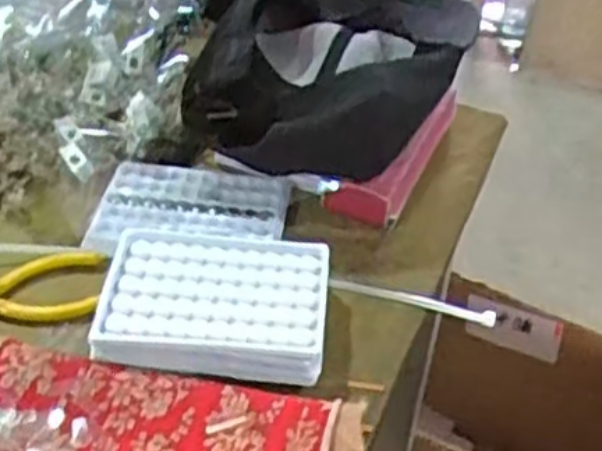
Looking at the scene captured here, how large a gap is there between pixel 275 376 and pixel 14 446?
140mm

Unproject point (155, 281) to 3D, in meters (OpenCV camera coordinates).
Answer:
(-0.086, 0.033, 0.526)

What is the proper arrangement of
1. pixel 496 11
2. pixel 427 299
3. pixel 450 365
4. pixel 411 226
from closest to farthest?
pixel 427 299 → pixel 411 226 → pixel 450 365 → pixel 496 11

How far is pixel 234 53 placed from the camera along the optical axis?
1.948ft

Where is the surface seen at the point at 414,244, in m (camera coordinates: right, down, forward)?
(0.079, 0.013, 0.609)

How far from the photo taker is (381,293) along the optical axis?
0.56 metres

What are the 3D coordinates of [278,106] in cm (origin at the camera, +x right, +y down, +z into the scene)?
(-1.6, -8.1, 59.9)

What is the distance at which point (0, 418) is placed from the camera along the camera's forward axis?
45.8 centimetres

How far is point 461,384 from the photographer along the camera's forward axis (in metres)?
1.24

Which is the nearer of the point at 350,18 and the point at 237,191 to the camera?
the point at 237,191

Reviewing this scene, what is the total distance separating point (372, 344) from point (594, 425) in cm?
78.5

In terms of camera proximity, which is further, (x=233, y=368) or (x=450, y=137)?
(x=450, y=137)

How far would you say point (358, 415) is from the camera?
47.1cm

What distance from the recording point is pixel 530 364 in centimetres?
116.5

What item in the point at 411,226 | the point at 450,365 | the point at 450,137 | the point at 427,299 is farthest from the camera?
the point at 450,365

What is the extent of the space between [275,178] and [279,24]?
0.14 metres

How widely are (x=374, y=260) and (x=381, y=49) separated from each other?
17.5cm

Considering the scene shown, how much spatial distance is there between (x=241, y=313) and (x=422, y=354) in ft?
1.25

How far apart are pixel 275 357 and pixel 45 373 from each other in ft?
0.41

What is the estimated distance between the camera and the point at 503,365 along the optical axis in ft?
3.91

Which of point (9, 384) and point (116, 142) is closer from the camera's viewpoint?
point (9, 384)

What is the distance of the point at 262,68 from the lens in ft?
2.06

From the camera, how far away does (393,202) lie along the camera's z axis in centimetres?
61.3
